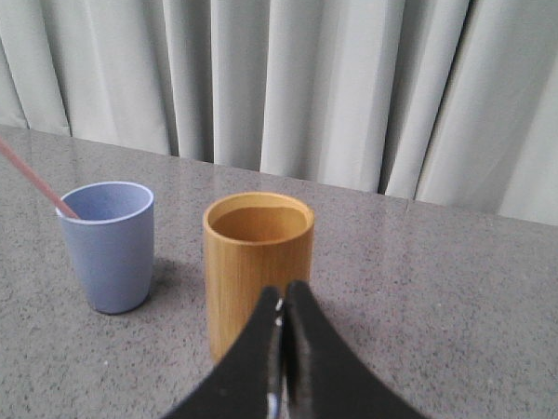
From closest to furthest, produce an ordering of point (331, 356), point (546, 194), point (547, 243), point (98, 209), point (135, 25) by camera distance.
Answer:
point (331, 356) < point (98, 209) < point (547, 243) < point (546, 194) < point (135, 25)

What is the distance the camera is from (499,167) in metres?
0.639

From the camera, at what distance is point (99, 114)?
79.1 cm

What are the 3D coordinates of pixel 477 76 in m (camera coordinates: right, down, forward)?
(0.245, -0.163, 0.562)

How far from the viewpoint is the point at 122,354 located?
383 mm

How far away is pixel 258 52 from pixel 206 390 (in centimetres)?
67.8

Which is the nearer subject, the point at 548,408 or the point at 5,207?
the point at 548,408

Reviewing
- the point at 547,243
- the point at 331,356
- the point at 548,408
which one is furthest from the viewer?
the point at 547,243

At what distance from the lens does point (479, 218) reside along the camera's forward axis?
0.624m

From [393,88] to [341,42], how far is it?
0.315 feet

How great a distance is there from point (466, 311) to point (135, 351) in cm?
31.0

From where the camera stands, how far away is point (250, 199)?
1.212 feet

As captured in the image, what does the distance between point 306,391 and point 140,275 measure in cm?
36.7

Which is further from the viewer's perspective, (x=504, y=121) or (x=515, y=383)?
(x=504, y=121)

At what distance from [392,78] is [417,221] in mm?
193

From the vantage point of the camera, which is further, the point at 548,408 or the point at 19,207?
the point at 19,207

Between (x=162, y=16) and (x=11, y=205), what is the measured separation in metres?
0.348

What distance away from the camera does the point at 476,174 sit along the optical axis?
63.9 cm

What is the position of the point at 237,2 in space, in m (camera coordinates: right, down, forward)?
(-0.059, -0.297, 0.651)

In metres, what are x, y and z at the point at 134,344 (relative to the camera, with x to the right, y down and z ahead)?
(-0.122, 0.113, 0.394)

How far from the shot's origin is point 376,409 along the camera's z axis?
6.4 centimetres

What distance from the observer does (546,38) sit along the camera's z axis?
55.1 centimetres

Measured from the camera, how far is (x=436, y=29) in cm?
55.5
